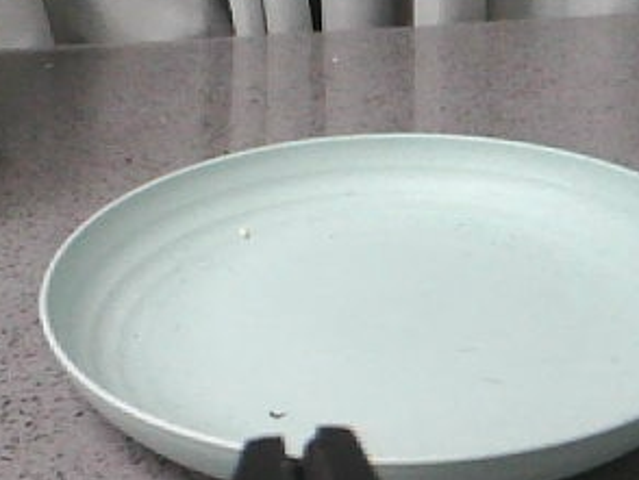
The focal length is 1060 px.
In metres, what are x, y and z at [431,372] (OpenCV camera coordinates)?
(0.031, 0.037, 0.299)

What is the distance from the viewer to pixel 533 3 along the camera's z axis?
69.5 centimetres

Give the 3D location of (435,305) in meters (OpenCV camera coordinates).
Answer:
(0.036, 0.020, 0.332)

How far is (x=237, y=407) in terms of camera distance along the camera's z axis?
0.288 meters

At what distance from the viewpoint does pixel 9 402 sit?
301 millimetres

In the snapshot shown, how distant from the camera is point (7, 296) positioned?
361 millimetres

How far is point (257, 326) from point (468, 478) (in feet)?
0.370

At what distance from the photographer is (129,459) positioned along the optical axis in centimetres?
27.6

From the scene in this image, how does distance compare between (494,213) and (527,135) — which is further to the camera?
(527,135)

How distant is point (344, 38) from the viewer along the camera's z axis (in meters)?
0.647

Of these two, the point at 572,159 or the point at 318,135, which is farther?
the point at 318,135

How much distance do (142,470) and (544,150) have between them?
19.0 centimetres

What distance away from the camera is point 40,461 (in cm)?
27.7

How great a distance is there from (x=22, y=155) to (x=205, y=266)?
0.164 m

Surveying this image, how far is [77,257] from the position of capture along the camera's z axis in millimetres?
330

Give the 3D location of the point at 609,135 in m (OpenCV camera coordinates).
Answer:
(0.128, -0.046, 0.472)

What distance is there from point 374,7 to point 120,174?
10.78 inches

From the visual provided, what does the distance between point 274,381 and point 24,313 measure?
0.325ft

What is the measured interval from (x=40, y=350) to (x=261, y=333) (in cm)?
6.9

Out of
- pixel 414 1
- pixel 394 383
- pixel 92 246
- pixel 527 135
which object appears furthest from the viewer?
pixel 414 1

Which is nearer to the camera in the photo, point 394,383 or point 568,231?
point 394,383

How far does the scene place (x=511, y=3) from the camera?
0.695 metres

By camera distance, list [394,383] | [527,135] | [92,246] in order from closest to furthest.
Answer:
[394,383] → [92,246] → [527,135]
